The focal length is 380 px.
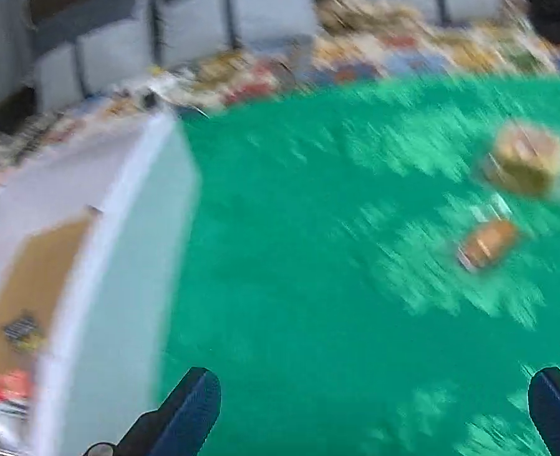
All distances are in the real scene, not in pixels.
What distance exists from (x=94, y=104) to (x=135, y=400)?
124.8 cm

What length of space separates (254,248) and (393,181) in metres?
0.162

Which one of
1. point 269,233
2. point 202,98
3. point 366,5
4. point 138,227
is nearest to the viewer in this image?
point 138,227

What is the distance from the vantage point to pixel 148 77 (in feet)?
3.848

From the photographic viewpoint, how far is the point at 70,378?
0.591 ft

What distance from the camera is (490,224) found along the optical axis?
0.292 meters

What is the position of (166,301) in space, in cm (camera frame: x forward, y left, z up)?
(32.6, 10.3, -6.1)

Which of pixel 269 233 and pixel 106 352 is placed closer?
pixel 106 352

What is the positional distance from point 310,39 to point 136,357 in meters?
1.161

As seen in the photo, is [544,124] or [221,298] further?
[544,124]

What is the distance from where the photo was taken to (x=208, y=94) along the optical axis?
3.063 feet

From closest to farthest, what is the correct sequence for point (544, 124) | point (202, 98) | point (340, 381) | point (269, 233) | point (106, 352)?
1. point (106, 352)
2. point (340, 381)
3. point (269, 233)
4. point (544, 124)
5. point (202, 98)

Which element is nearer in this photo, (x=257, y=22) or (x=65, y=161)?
(x=65, y=161)

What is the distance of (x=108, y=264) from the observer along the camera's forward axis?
0.246 meters

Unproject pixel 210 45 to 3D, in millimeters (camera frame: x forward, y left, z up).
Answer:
(1189, 262, 607)

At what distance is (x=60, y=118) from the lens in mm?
1233

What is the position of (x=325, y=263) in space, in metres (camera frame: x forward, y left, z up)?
(0.328, -0.039, -0.030)

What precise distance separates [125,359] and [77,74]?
4.548ft

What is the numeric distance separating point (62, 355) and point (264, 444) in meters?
0.139

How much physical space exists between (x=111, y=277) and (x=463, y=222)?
29.9cm

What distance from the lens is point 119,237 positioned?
0.267 meters

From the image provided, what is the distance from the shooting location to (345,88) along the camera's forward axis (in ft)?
1.976

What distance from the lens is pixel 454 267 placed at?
291 millimetres
